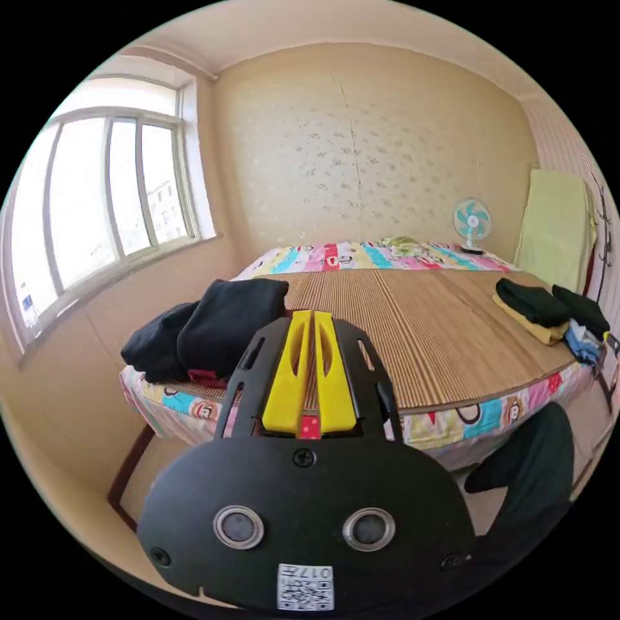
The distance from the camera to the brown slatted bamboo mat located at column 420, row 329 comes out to 0.55 m.
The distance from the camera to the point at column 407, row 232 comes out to 1.60 m.
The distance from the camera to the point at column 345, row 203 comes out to 1.58 m.
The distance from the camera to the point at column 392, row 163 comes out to 1.28 m.
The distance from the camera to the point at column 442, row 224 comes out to 1.46 m.
